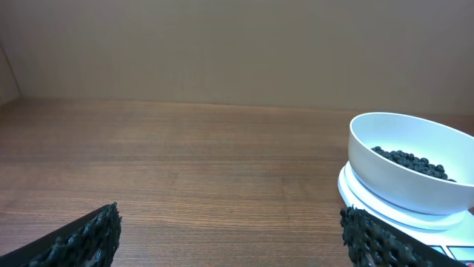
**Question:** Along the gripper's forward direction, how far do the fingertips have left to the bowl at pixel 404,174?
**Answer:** 0.133 metres.

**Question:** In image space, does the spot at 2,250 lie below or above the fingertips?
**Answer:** Below.

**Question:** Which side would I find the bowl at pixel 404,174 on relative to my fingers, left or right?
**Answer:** Right.

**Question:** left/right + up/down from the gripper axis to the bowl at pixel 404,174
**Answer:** 0.173 metres right, 0.074 metres down.

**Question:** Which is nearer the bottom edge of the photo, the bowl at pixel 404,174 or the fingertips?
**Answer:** The fingertips.

